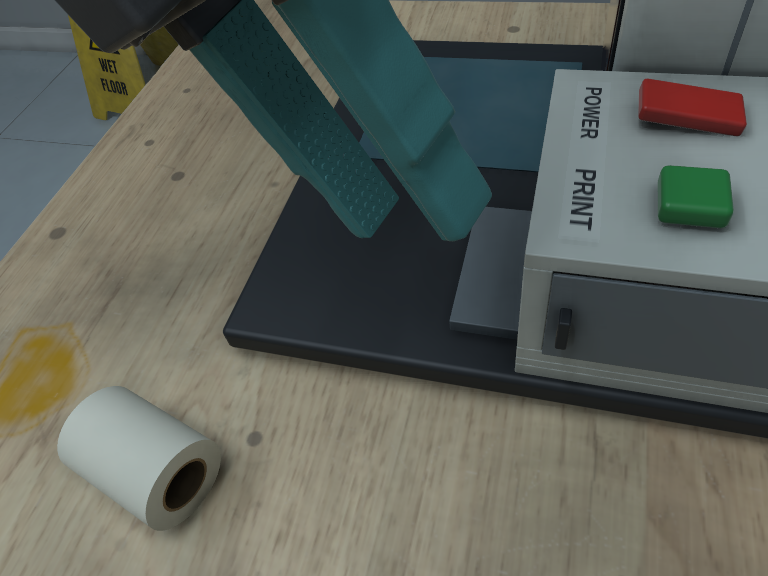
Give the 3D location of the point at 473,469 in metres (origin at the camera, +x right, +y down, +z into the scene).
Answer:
(0.045, 0.092, 0.312)

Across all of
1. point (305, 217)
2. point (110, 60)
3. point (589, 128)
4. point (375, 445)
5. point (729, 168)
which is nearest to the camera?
point (729, 168)

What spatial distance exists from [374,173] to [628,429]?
187 millimetres

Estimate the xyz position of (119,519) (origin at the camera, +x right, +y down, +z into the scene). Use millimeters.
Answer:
(-137, 120, 318)

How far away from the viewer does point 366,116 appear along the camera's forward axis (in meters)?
0.187

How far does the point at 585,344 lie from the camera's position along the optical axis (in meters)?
0.280

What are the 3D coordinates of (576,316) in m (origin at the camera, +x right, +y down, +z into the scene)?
(0.083, 0.012, 0.266)

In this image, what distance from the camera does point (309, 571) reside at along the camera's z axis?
0.954 ft

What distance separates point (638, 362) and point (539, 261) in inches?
3.03

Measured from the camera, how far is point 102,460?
29.2cm

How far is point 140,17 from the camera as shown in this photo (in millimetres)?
153

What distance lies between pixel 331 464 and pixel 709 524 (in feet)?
0.599

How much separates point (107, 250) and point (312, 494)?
0.248m

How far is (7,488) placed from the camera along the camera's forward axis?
33.7cm

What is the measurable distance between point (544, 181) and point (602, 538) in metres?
0.166

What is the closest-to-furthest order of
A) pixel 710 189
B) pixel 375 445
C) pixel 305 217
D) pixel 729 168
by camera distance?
pixel 710 189 < pixel 729 168 < pixel 375 445 < pixel 305 217

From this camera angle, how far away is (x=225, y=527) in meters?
0.309

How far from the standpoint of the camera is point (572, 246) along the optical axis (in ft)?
0.807

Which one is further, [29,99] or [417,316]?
[29,99]

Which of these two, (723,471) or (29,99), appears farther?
(29,99)

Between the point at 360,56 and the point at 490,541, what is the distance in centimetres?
22.5

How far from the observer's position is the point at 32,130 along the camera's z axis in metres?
2.197

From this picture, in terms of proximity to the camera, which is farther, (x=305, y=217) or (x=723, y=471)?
(x=305, y=217)
